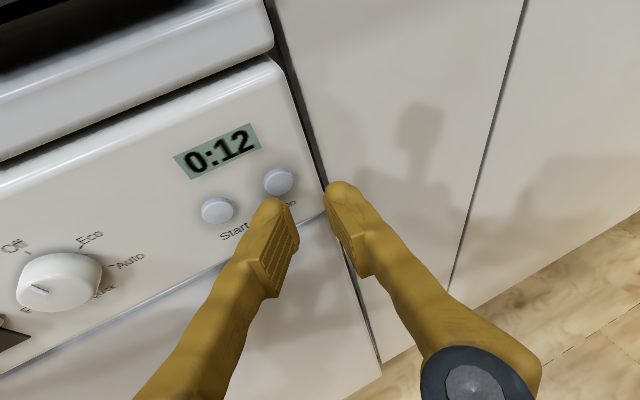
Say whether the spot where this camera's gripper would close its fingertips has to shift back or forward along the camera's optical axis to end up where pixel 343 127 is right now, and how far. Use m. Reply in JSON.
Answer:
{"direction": "forward", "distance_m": 0.027}

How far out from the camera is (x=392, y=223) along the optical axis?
254mm

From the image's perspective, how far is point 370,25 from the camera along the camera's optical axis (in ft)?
0.432

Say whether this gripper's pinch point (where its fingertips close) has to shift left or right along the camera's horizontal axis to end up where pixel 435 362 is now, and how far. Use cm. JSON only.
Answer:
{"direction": "right", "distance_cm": 2.7}

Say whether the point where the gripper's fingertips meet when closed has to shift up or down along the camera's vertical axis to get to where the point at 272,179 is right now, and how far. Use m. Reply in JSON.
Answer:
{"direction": "up", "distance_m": 0.018}

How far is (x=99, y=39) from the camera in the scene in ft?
0.332

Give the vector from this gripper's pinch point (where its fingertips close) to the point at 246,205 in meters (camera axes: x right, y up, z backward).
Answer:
(-0.036, 0.004, -0.014)

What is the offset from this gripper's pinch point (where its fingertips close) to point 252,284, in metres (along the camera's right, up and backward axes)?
(-0.020, -0.024, 0.036)

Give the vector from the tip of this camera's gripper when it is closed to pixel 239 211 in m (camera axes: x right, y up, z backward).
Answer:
(-0.040, 0.001, -0.015)

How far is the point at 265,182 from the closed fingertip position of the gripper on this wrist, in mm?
29

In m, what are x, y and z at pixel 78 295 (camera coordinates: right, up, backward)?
(-0.111, -0.044, -0.125)

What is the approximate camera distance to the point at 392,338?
0.508 metres

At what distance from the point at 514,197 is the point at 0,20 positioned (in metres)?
0.860

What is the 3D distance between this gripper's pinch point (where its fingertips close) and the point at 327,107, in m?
0.061

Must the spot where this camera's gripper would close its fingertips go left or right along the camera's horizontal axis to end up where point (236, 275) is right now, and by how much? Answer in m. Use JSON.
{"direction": "left", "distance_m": 0.025}

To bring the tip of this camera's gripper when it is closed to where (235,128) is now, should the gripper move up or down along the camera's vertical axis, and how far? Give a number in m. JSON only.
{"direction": "up", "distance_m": 0.039}

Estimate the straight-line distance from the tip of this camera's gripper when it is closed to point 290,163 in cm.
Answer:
3.0

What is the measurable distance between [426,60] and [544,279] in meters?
0.914

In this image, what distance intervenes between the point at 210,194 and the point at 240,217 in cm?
2.4

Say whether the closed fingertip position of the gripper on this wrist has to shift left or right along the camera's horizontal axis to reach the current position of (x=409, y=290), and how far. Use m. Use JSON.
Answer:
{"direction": "right", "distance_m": 0.028}
